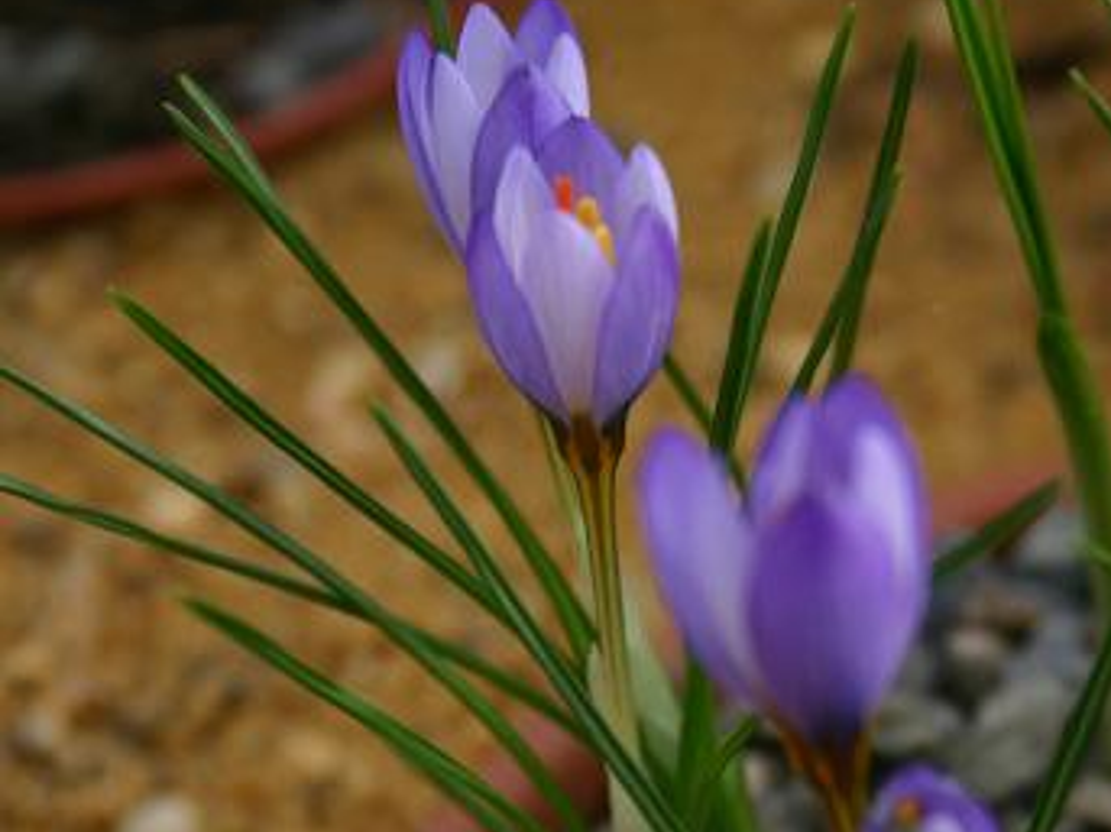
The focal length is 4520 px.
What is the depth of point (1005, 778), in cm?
57.4
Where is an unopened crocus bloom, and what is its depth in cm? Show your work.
Position in the image: (798, 561)
Edges: (788, 399), (808, 746)
Size in pixels = sqrt((808 - 788)^2 + (746 - 399)^2) = 348 px
Real size: about 3.0 cm
Depth = focal length * real size / size in pixels = 4520 * 3.0 / 348 = 39.0 cm
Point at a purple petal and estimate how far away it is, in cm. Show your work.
Position in the image: (701, 555)
Edges: (668, 432), (749, 707)
Size in pixels = sqrt((749 - 668)^2 + (707 - 432)^2) = 287 px
Real size: about 2.5 cm
Depth = focal length * real size / size in pixels = 4520 * 2.5 / 287 = 39.4 cm
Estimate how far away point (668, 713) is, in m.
0.529
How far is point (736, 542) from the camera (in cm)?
38.9
